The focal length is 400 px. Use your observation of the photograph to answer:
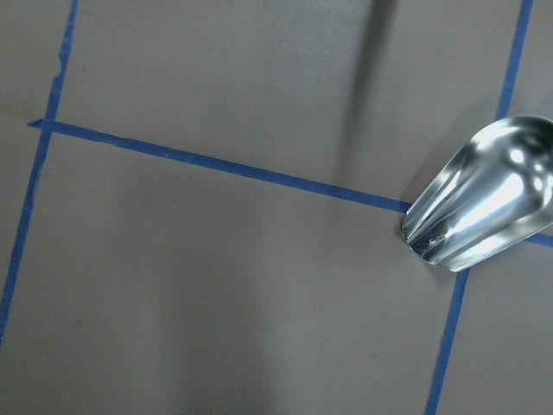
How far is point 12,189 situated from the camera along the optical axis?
36.7cm

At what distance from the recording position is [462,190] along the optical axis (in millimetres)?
343

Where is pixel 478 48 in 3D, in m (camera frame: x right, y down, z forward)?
(0.183, -0.143, 0.363)

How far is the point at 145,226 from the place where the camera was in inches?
14.43

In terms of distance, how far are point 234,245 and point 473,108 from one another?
25.1cm

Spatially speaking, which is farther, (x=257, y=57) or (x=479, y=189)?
(x=257, y=57)

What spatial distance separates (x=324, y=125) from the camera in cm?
36.4

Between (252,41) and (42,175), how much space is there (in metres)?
0.229

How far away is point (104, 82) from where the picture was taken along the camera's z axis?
0.366 m

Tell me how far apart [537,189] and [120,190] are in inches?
14.38

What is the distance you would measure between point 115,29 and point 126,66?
35 mm

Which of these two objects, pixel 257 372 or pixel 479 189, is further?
pixel 257 372

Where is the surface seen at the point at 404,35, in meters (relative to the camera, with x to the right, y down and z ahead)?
(0.116, -0.155, 0.364)

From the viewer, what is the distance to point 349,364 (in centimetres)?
36.6

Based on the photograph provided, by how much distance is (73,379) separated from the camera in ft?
1.206

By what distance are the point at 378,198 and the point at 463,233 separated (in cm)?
7.7

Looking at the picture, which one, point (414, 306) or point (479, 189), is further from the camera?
point (414, 306)

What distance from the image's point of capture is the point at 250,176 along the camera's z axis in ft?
1.200

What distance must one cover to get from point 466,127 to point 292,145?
0.521 ft

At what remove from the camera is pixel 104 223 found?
0.367 meters

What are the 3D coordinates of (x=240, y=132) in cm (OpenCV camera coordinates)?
(-3.4, -6.7, 36.5)
